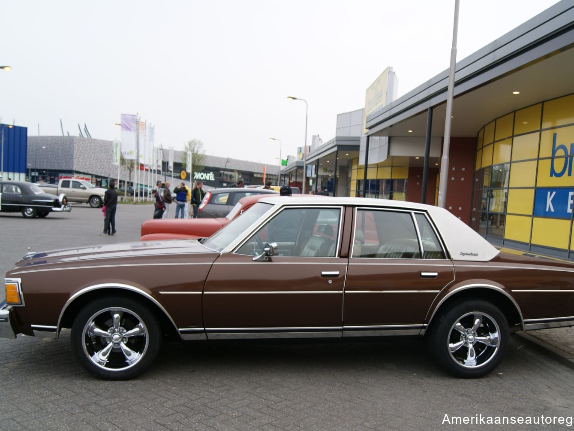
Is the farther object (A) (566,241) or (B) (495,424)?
(A) (566,241)

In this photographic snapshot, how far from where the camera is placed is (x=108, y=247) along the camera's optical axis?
14.2 feet

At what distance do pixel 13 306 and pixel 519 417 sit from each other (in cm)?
411

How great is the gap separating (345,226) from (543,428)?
7.19 feet

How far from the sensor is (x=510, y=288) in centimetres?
400

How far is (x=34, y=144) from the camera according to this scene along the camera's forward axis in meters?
74.0

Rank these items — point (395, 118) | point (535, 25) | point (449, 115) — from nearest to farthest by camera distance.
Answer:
1. point (535, 25)
2. point (449, 115)
3. point (395, 118)

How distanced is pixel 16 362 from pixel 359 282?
3.19 metres

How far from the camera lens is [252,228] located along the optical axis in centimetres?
395

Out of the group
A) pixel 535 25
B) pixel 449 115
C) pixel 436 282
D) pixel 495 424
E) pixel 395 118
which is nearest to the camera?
pixel 495 424

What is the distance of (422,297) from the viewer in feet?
12.7

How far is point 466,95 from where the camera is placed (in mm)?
13002

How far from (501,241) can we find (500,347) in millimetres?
12412

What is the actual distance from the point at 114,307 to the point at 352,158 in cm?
3253

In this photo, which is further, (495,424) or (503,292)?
(503,292)

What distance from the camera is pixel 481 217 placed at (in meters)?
17.3

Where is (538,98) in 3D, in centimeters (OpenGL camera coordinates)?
(761, 353, -1285)

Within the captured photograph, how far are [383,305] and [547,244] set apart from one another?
10862 millimetres

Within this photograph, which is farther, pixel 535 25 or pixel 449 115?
pixel 449 115

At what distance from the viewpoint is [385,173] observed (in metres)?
30.1

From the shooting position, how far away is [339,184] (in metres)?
42.7

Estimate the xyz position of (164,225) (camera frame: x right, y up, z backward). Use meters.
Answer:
(-2.16, -0.17, -7.65)

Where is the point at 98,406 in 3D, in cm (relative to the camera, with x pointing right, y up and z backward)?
(-139, -141, -322)
